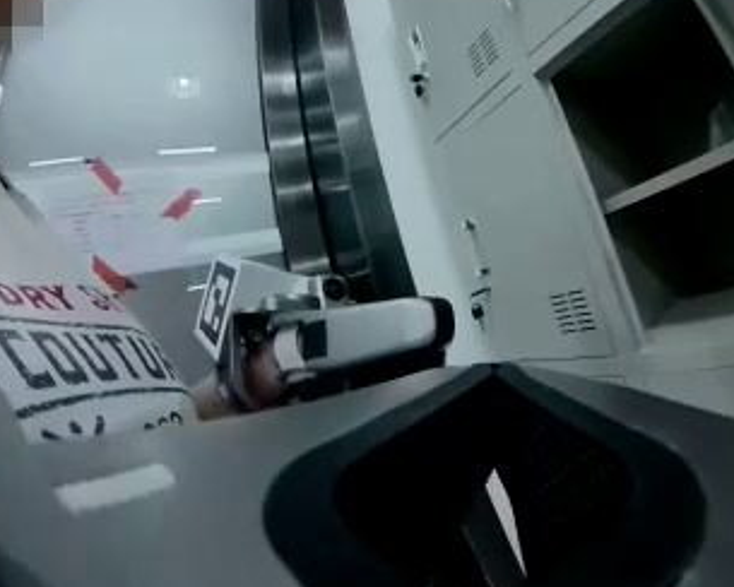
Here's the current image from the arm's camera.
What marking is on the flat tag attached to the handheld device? a black and white square pattern
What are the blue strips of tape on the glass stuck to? The tape is red, on a sheet of paper
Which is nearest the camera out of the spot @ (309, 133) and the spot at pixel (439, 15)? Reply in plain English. Looks like the spot at pixel (439, 15).
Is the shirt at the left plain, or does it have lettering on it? The shirt has lettering on it.
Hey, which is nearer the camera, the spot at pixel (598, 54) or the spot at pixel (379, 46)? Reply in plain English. The nearer one is the spot at pixel (598, 54).
